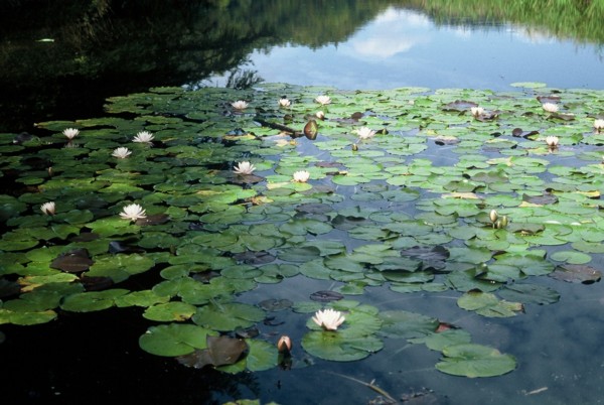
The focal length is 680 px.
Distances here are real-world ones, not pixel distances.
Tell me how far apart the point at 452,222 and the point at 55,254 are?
1670mm

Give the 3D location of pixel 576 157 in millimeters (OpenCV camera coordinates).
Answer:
(1576, -257, 3912)

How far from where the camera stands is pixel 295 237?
2850 mm

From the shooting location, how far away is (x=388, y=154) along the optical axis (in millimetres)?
4027

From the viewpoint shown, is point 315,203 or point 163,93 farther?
point 163,93

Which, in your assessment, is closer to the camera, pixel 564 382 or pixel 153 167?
pixel 564 382

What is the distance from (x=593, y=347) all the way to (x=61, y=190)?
2551 mm

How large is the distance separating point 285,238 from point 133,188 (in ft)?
3.35

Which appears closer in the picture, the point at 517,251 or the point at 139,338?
the point at 139,338

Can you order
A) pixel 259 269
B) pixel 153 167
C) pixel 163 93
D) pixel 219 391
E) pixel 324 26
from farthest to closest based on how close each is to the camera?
pixel 324 26 > pixel 163 93 > pixel 153 167 > pixel 259 269 > pixel 219 391

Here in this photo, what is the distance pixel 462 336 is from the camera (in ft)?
6.93

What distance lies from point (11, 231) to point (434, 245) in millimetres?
1829

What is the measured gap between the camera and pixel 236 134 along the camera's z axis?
4562 mm

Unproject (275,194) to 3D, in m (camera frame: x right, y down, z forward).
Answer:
(-0.13, -0.04, 3.35)

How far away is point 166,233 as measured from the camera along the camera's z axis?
2936mm

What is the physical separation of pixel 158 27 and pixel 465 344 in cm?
972

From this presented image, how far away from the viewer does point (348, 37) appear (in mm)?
10250

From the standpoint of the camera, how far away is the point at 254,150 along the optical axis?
4152 millimetres

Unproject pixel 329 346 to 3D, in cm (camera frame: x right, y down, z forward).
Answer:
(8, 44, 208)

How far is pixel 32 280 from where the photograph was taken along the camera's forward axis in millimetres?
2506

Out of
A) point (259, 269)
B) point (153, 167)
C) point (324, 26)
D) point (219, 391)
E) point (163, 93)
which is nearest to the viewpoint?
point (219, 391)

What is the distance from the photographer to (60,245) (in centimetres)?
285

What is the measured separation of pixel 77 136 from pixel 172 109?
959mm
